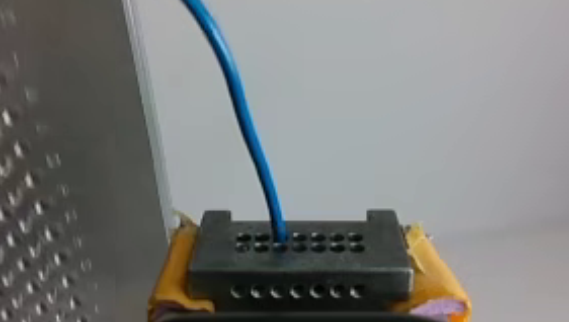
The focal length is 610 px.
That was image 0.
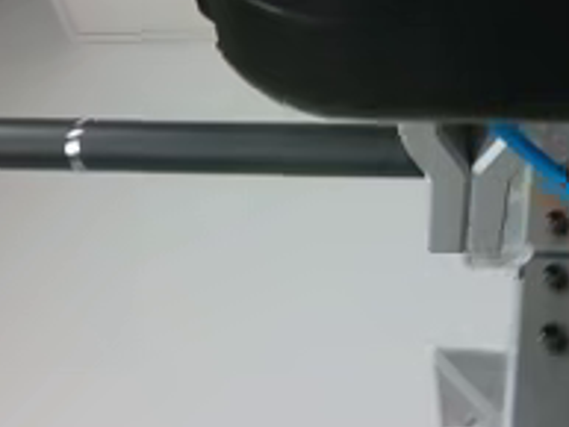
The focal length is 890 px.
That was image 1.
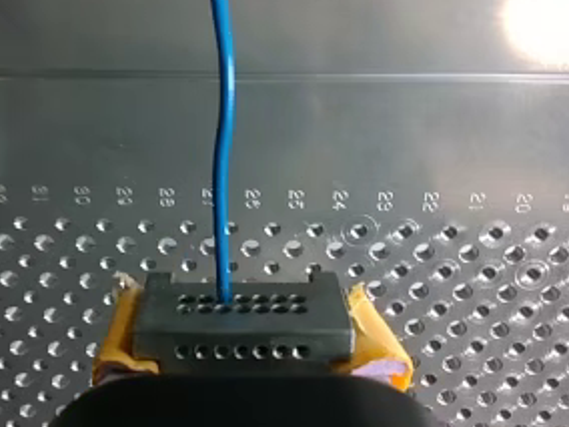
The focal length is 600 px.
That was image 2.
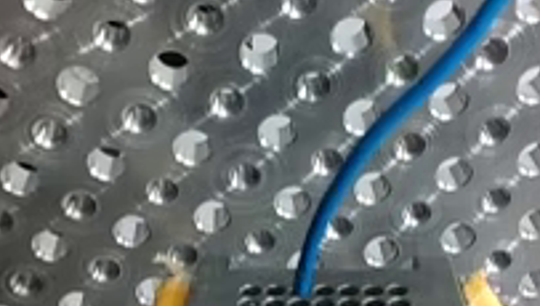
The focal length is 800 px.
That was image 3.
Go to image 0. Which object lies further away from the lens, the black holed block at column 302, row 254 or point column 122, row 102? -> Point column 122, row 102.
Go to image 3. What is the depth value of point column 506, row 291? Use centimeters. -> 21.7 cm.
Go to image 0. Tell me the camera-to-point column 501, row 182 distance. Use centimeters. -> 136.4 cm.
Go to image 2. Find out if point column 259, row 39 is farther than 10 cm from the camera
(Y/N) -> Y.
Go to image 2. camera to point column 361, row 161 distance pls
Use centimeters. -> 27.2 cm.
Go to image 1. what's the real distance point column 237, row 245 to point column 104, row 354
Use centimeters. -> 25.0 cm.
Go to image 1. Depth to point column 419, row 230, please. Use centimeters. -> 133.6 cm.
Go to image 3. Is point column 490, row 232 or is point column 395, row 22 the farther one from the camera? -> Point column 490, row 232.
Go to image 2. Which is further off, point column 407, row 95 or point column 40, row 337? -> Point column 40, row 337.
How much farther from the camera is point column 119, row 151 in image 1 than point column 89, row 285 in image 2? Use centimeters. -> 22.2 cm.
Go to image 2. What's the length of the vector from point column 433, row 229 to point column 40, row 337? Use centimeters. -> 20.2 cm.
